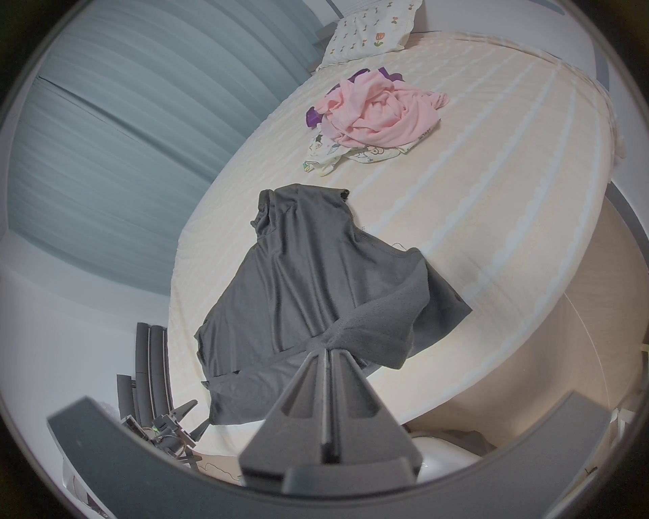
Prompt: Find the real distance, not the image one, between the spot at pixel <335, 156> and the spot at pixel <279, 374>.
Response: Roughly 416 mm in a straight line.

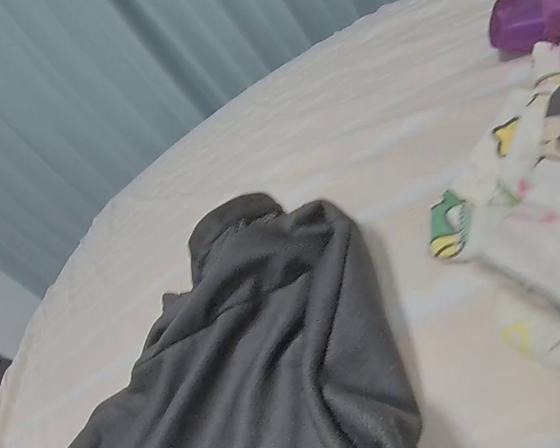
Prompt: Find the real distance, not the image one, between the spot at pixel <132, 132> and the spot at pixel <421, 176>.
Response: Roughly 1510 mm in a straight line.

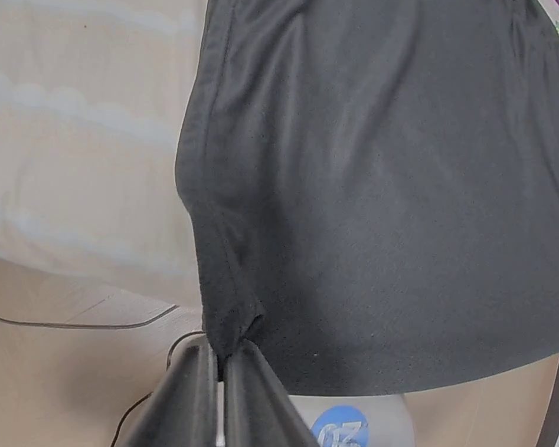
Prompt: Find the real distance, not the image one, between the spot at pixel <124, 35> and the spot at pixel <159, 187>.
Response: Roughly 106 mm in a straight line.

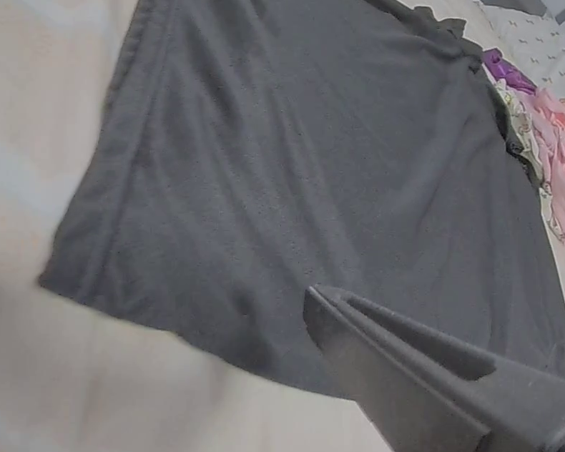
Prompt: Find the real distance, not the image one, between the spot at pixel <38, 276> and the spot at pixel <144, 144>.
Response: Roughly 58 mm in a straight line.

